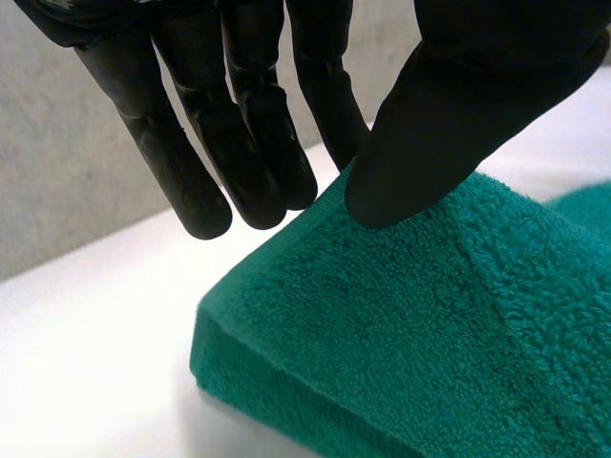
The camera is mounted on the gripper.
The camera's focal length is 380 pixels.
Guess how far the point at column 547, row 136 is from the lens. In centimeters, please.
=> 45.6
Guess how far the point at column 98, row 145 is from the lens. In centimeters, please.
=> 58.2
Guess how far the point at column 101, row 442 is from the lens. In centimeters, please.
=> 23.5
